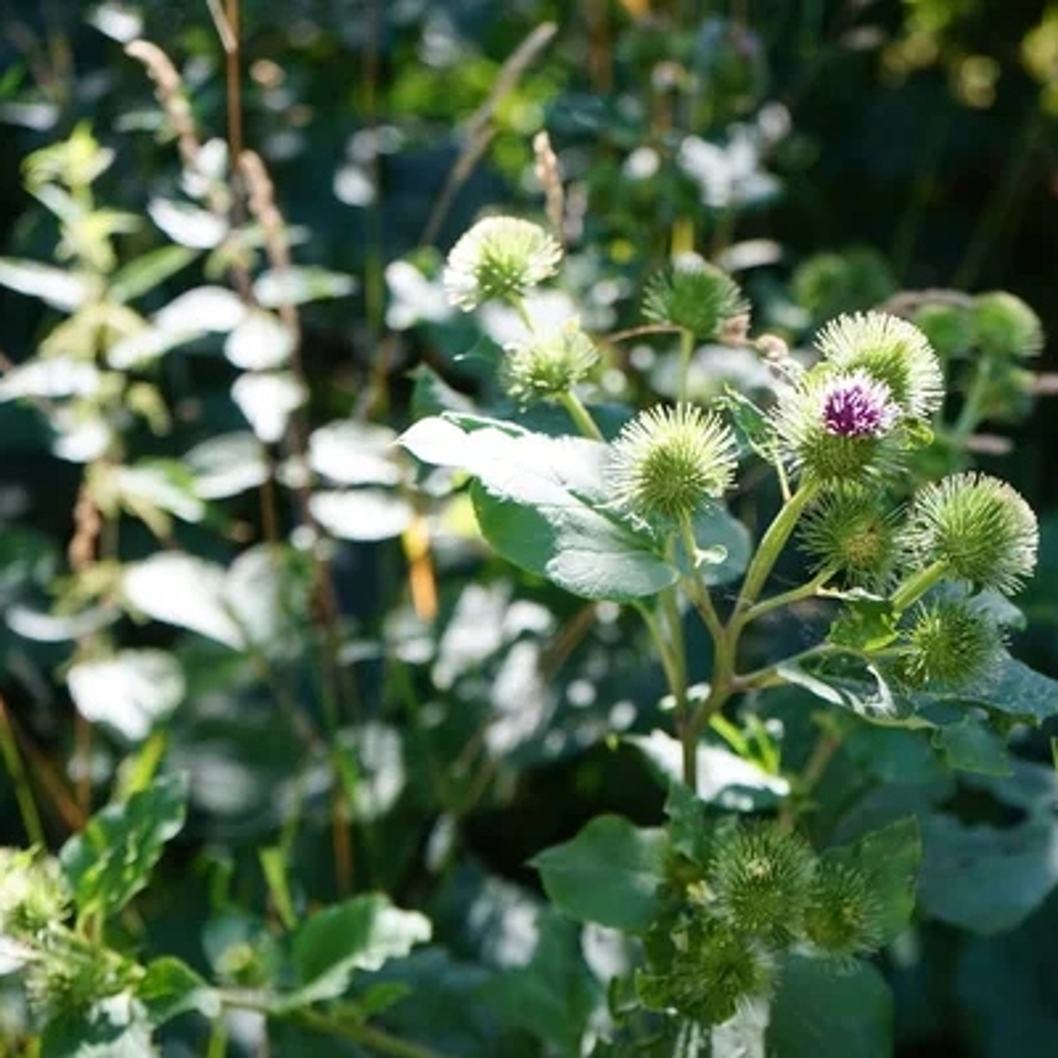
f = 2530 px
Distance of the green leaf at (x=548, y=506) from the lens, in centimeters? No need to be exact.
Around 59 centimeters
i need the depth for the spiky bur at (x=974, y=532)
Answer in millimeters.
Around 576 millimeters
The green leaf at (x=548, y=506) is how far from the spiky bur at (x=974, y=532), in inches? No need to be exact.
Around 4 inches
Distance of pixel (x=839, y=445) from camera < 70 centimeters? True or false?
True
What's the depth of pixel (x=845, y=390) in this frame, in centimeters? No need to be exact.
Around 57 centimeters
